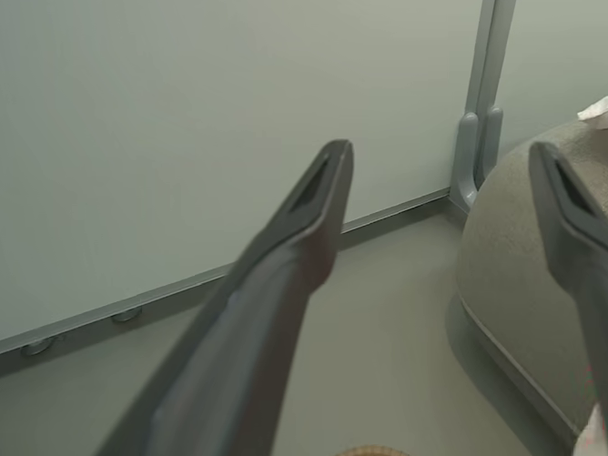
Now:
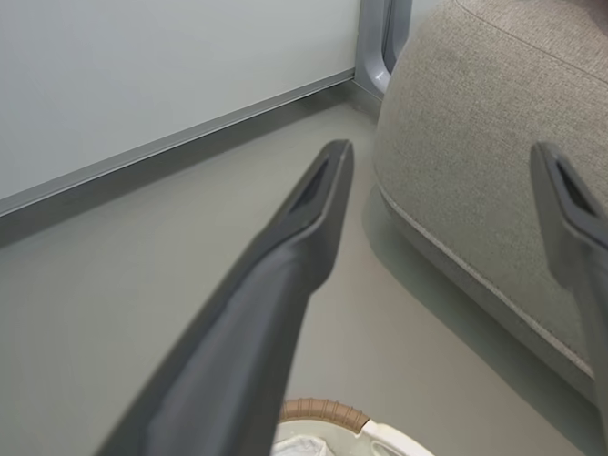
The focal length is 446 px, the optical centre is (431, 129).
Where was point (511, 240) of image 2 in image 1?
[555, 350]
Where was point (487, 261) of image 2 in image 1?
[539, 366]
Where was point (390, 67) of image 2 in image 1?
[478, 188]
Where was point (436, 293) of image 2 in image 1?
[503, 394]
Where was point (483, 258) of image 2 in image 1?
[536, 363]
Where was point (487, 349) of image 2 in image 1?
[544, 452]
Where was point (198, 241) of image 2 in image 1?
[318, 321]
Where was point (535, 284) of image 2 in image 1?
[575, 390]
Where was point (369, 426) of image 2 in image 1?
out of view
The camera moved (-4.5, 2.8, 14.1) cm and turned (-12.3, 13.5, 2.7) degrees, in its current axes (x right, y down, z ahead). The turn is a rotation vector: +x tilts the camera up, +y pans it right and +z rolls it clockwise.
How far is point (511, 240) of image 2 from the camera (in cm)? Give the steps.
Same point in image 1: (555, 350)
Lens distortion: small
Corrected for the turn = (555, 350) rotated by (12.3, -13.5, -2.7) degrees = (449, 232)
Parallax in x = 449 - 511 = -62 px
Pixels from centre = 449 - 431 = 18 px
Depth = (focal length · move right - pixels from centre · move ahead) / parallax = (446 · (-4.5) - 18 · 14.1) / (-62) = (-2007 - 253.8) / (-62) = -2260.8 / (-62) = 36.5 cm
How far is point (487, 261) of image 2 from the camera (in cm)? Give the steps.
Same point in image 1: (539, 366)
Lens distortion: small
Corrected for the turn = (539, 366) rotated by (12.3, -13.5, -2.7) degrees = (435, 247)
Parallax in x = 435 - 487 = -52 px
Pixels from centre = 435 - 431 = 4 px
Depth = (focal length · move right - pixels from centre · move ahead) / parallax = (446 · (-4.5) - 4 · 14.1) / (-52) = (-2007 - 56.4) / (-52) = -2063.4 / (-52) = 39.7 cm
